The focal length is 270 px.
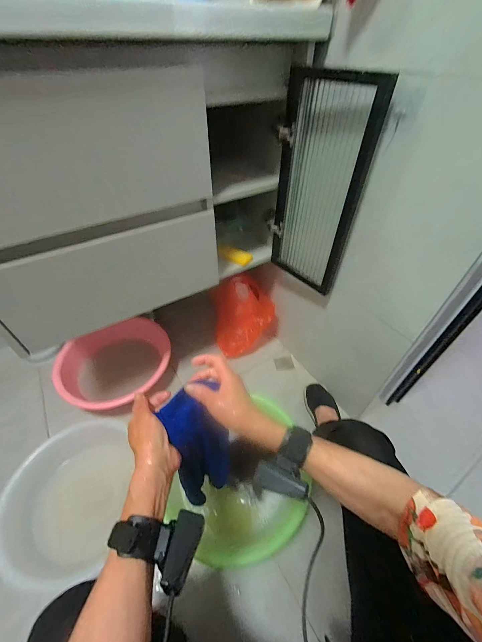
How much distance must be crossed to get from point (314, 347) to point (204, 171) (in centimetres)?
59.5

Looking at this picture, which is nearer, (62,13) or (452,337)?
(62,13)

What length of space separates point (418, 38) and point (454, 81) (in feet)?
0.281

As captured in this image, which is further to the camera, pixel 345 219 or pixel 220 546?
pixel 220 546

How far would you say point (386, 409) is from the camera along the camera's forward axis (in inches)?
34.20

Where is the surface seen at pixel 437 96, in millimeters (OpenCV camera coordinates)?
(277, -316, 377)

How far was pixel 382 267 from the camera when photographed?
22.15 inches

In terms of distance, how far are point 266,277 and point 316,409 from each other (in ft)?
1.436

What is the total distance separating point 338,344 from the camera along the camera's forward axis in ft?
2.517

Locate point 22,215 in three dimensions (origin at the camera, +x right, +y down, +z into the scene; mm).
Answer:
(-376, -182, 462)

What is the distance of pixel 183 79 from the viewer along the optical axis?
42.7 centimetres

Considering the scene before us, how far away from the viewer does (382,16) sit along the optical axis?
1.315 feet

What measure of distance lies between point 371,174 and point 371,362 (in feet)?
1.433

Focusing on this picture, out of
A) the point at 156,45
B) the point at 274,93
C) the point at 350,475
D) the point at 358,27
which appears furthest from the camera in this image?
the point at 274,93

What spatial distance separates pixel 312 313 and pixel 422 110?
0.497 metres

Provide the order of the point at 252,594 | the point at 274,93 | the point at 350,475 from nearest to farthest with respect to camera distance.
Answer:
the point at 350,475, the point at 274,93, the point at 252,594

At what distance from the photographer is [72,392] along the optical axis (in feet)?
2.683

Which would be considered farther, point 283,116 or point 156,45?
point 283,116

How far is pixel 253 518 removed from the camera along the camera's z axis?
645mm

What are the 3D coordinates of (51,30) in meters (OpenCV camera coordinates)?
(-0.245, -0.376, 0.346)

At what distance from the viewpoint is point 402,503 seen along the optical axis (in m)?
0.289

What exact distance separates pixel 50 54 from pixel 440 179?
23.29 inches

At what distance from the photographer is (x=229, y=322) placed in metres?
0.936
